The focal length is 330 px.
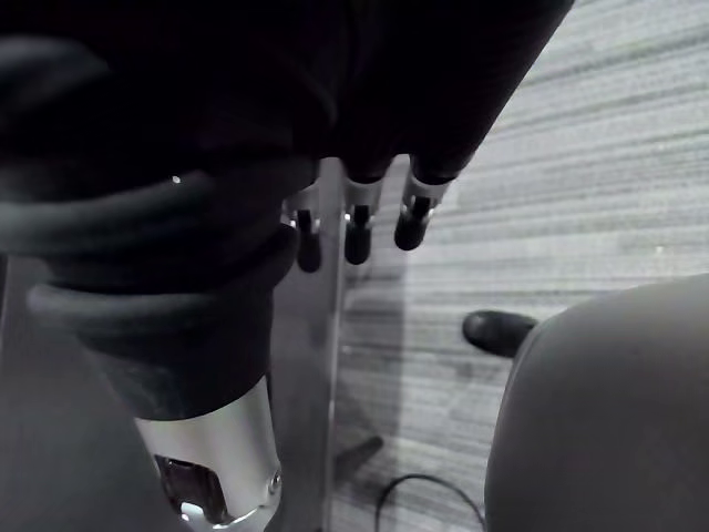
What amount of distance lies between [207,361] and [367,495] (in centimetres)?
67.2

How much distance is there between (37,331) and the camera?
0.599 ft

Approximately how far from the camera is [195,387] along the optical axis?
0.258 feet

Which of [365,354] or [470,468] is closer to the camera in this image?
[470,468]

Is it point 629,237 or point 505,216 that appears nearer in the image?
point 629,237

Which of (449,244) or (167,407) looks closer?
(167,407)

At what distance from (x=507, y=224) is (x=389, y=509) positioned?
0.54m

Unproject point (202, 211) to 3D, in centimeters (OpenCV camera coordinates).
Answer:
(-2.4, -1.1, 5.5)

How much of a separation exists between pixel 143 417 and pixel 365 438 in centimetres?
62.2

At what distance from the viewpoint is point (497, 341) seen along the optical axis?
0.52 meters

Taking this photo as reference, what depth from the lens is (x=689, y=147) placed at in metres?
0.44

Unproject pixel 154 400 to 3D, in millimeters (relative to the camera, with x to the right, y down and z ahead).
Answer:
(-45, 29, 78)

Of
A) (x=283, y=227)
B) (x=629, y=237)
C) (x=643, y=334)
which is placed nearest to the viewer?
(x=283, y=227)

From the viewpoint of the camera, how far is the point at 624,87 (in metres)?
0.48

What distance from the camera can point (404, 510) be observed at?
582 mm

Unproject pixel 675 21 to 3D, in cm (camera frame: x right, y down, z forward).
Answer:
(47.1, -36.5, 45.9)

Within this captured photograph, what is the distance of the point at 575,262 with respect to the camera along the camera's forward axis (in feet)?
1.61

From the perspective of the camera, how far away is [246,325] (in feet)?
0.26

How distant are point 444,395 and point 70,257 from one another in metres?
0.59

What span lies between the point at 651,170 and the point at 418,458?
56.2 cm

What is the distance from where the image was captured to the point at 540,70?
0.55 m

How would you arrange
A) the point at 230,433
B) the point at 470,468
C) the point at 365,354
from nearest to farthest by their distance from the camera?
the point at 230,433, the point at 470,468, the point at 365,354

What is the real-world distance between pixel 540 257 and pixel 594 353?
1.228ft
